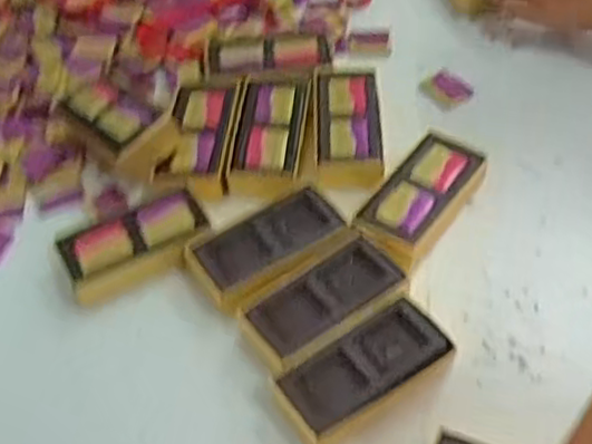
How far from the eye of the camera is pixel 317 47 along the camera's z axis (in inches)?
27.51

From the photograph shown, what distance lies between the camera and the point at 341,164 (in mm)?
620

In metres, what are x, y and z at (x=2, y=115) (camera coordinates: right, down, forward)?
(-0.266, -0.097, 0.715)

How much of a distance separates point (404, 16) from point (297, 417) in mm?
434

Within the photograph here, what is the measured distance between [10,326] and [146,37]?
0.317 m

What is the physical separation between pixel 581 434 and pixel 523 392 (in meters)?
0.192

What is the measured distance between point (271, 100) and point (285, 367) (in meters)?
0.252

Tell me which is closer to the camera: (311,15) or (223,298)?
(223,298)

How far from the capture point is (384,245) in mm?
570

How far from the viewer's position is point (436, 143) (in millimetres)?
620

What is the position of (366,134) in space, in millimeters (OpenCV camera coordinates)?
(58, -72, 646)

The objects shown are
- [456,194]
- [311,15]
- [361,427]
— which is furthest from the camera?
[311,15]

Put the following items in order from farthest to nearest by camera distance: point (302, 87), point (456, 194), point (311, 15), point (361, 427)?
point (311, 15)
point (302, 87)
point (456, 194)
point (361, 427)

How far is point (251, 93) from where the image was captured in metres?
0.674

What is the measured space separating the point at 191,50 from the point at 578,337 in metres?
0.426

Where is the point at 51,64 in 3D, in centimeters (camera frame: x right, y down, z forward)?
(-23.1, -14.9, 74.5)

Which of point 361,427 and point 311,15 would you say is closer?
point 361,427

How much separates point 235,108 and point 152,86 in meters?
0.107

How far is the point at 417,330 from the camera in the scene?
52.9 centimetres

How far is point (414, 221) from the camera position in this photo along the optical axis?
0.595 meters

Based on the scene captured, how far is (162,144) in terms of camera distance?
0.644 metres

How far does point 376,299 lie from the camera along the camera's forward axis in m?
0.543

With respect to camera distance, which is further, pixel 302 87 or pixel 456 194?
pixel 302 87
